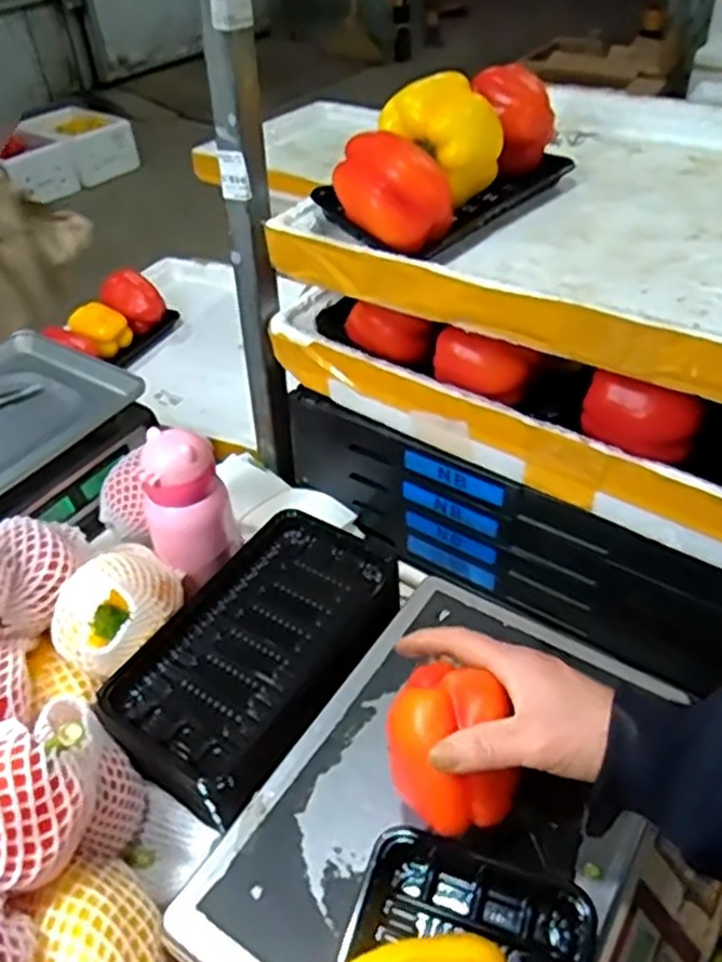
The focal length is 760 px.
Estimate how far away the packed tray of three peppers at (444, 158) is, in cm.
66.4
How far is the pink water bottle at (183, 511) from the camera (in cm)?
69.9
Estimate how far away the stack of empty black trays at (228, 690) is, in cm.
62.9
